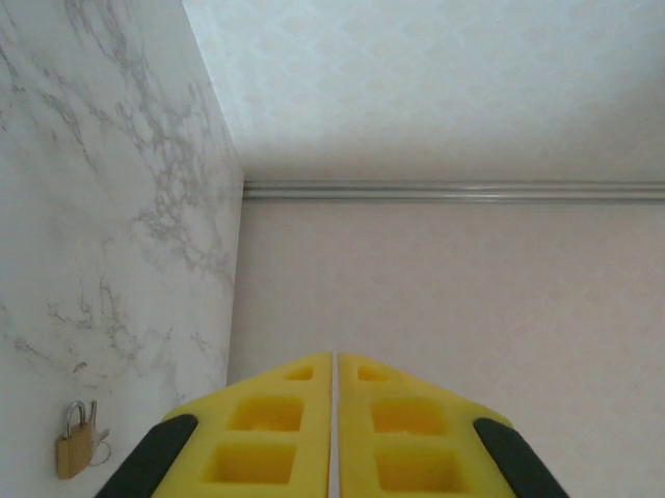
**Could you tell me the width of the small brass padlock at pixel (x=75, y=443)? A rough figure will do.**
Something like 21 millimetres.

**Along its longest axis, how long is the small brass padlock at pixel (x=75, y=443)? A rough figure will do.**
I make the small brass padlock at pixel (x=75, y=443) about 43 millimetres.

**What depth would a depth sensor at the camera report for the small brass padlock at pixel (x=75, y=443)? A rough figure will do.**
Roughly 250 millimetres from the viewpoint.

